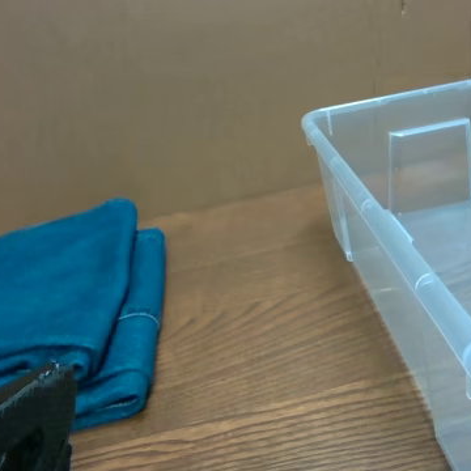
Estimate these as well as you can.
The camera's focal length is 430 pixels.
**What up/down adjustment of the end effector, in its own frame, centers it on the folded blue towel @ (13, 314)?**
down by 14.5 cm

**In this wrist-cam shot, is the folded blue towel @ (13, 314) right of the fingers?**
no

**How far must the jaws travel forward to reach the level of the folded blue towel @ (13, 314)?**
22.1 cm

